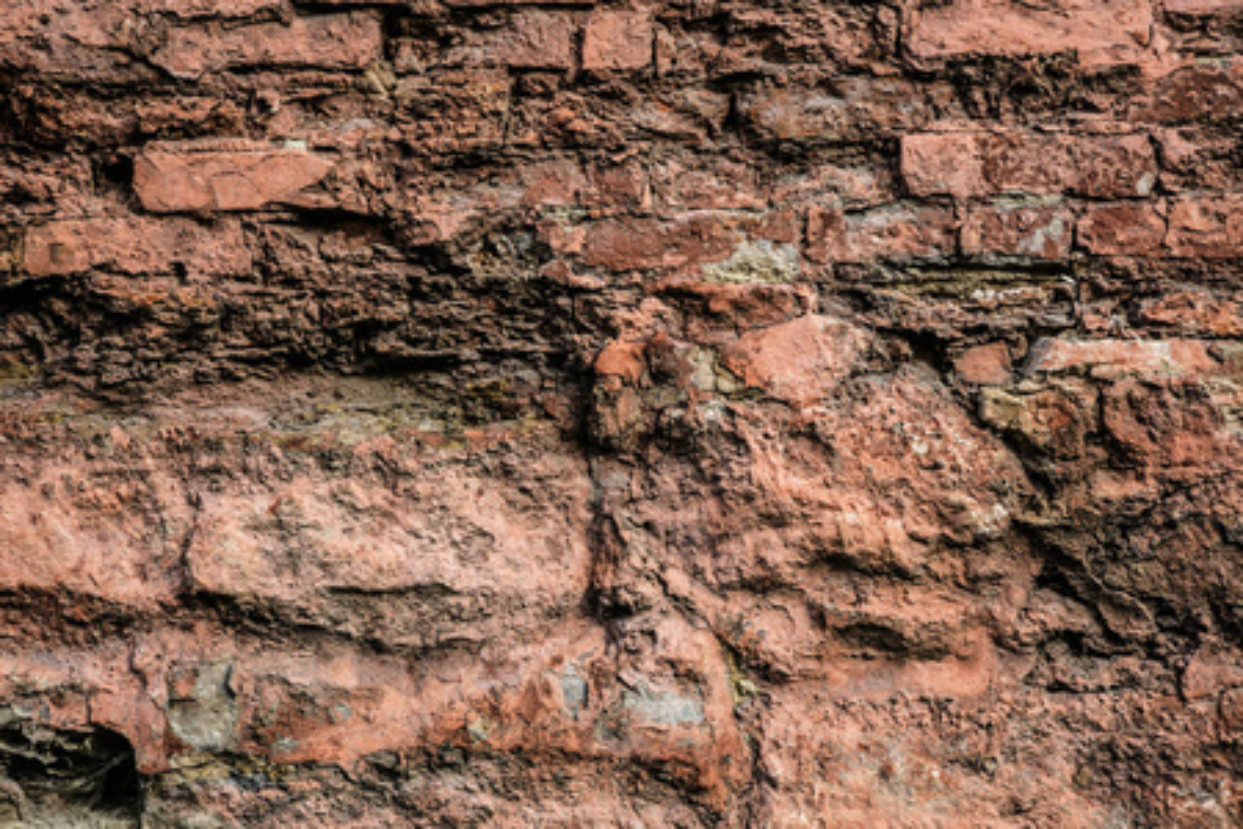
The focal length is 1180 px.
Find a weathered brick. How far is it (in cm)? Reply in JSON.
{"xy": [1028, 164], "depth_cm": 106.7}
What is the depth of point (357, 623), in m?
1.06
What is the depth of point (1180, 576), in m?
1.05
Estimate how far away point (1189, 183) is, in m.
1.06
